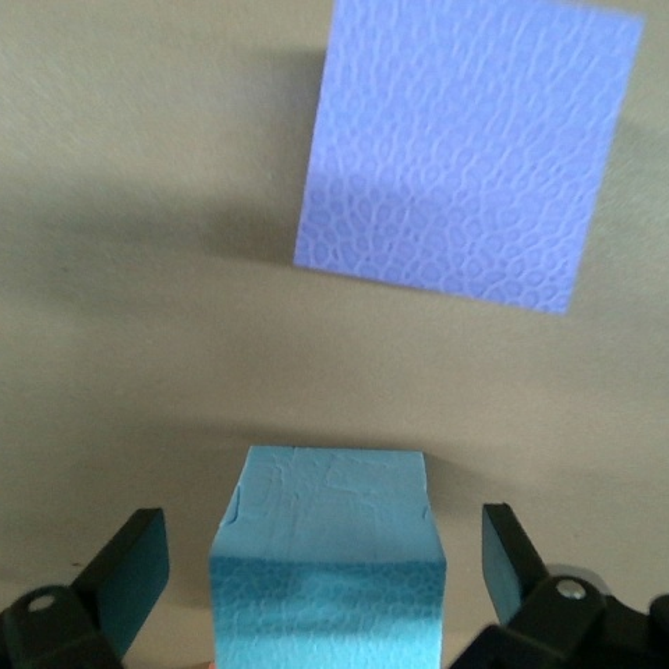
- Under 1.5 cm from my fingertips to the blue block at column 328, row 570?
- no
